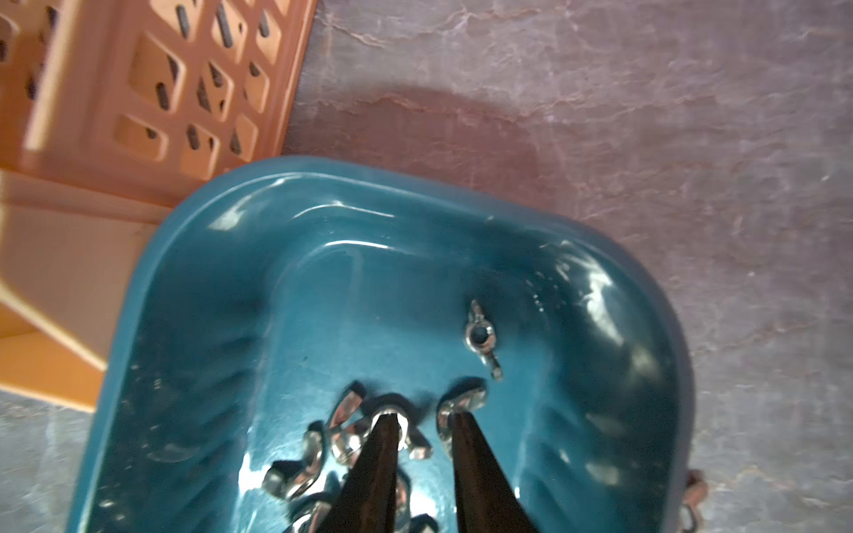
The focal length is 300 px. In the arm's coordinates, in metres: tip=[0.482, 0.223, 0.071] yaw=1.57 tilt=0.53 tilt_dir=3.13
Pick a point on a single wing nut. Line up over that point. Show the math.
Single wing nut: pixel (479, 338)
Where the gripper would land: (422, 380)
Gap right in the image ≈ 0.028 m
Gap up in the image ≈ 0.019 m
Image right, in the arm's axes = (cos(yaw), sin(yaw)) = (cos(1.57), sin(1.57)) = (0.001, 1.000)
Image up, in the arm's axes = (-sin(yaw), cos(yaw)) = (-1.000, 0.001)
Move = gap right × image right + gap up × image up = 0.028 × (0.001, 1.000) + 0.019 × (-1.000, 0.001) = (-0.019, 0.028) m
Goal = tip + move = (0.482, 0.223) + (-0.019, 0.028) = (0.463, 0.251) m
Length of the move = √((-0.019)² + 0.028²) = 0.034 m
Lined up to begin with (within 0.02 m)? 0.034 ≥ 0.02, so no
